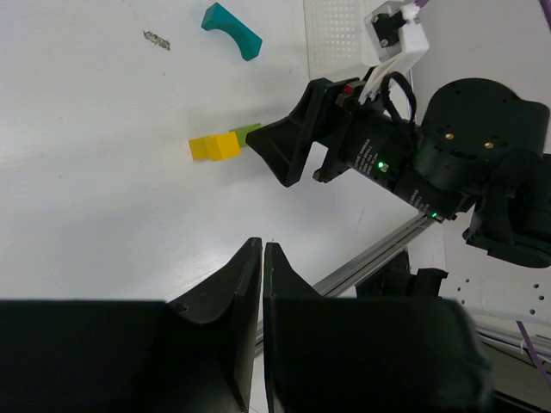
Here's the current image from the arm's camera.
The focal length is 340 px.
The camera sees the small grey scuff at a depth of 37.3 centimetres.
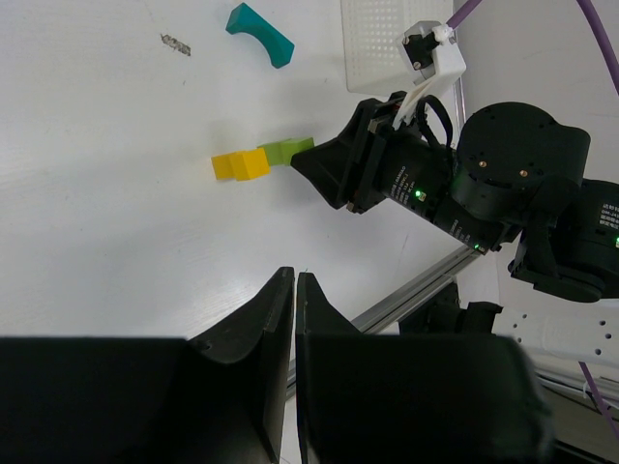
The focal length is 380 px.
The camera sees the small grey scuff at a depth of 36.6 centimetres.
